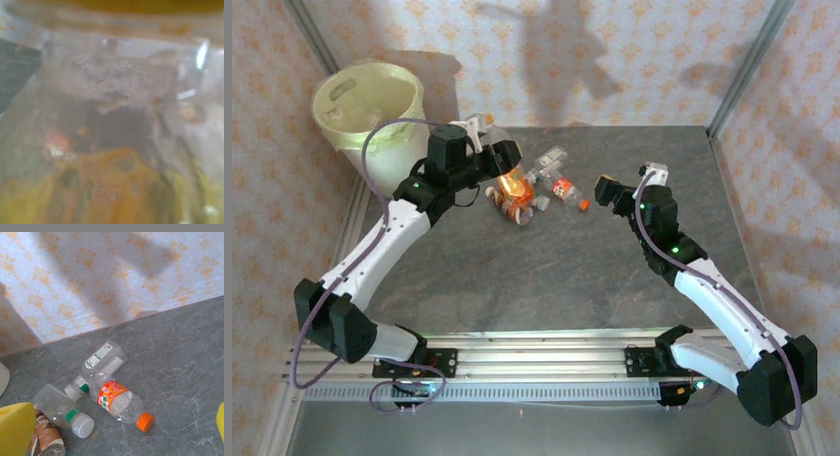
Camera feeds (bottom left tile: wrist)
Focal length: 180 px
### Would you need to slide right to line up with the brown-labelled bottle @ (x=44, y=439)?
No.

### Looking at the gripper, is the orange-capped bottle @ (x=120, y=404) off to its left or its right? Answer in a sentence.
Relative to my fingers, the orange-capped bottle @ (x=120, y=404) is on my left.

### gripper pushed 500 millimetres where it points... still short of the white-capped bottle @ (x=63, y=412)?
No.

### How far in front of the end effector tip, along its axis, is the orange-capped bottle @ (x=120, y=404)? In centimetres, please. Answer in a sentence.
For the fingertips to be even with the orange-capped bottle @ (x=120, y=404), the arm must advance 18 centimetres.

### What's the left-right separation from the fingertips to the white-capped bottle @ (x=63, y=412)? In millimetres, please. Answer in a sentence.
Taken left-right from the claw, the white-capped bottle @ (x=63, y=412) is located 127 millimetres to the left.

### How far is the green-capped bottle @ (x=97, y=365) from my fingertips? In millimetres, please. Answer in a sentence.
Right now, the green-capped bottle @ (x=97, y=365) is 329 millimetres from the gripper tips.

